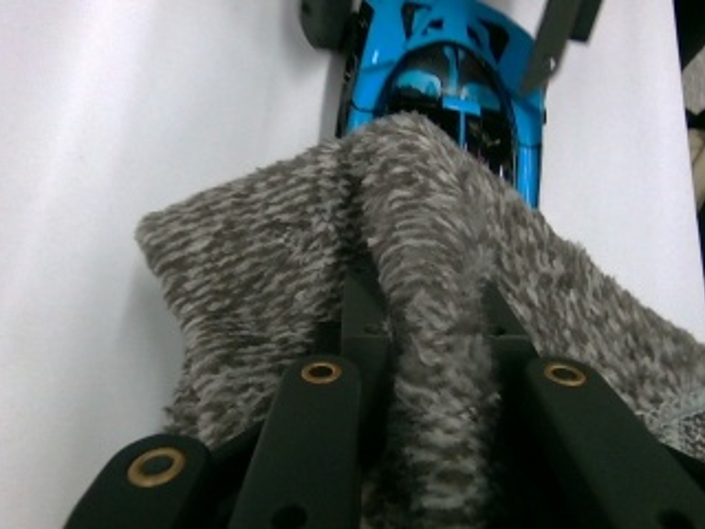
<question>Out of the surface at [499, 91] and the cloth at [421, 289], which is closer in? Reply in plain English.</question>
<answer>Of the surface at [499, 91] and the cloth at [421, 289], nearest the camera position is the cloth at [421, 289].</answer>
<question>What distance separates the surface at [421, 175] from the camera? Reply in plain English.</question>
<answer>In camera coordinates, the surface at [421, 175] has a depth of 94 mm.</answer>
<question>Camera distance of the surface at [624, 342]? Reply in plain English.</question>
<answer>The camera is separated from the surface at [624, 342] by 93 mm.</answer>
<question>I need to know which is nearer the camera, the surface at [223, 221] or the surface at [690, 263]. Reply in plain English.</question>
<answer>Between the surface at [690, 263] and the surface at [223, 221], the nearer to the camera turns out to be the surface at [223, 221].</answer>
